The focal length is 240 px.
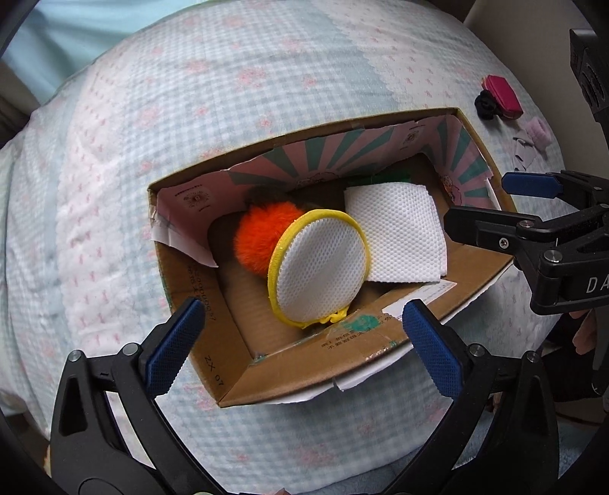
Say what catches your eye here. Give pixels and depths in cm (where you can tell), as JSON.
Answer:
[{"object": "red case", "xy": [503, 97]}, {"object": "orange fluffy ball", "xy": [263, 236], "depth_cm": 18.6}, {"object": "folded white cloth", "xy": [396, 232], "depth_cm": 21.4}, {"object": "open cardboard box", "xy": [290, 362], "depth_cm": 17.5}, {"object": "black scrunchie", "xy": [486, 105], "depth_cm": 26.4}]

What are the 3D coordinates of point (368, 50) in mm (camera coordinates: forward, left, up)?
(300, -117, 352)

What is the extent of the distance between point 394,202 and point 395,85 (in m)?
0.239

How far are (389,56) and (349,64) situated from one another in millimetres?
96

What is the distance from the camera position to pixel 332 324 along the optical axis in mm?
233

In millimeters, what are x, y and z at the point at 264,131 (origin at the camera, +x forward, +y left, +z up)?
(270, 51, 146)

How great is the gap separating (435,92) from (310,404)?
50.6 centimetres

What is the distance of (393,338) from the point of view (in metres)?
0.149

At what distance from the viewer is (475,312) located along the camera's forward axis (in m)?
0.247

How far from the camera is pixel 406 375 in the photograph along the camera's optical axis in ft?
0.769

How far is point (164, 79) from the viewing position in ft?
0.901

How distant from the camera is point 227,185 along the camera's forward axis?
188 millimetres

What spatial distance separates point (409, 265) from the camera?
209 mm

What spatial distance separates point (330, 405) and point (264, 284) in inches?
6.44

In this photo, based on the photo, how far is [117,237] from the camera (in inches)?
9.49

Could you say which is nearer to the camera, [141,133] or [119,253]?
[119,253]

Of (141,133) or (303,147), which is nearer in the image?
(303,147)

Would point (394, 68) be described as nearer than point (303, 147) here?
No
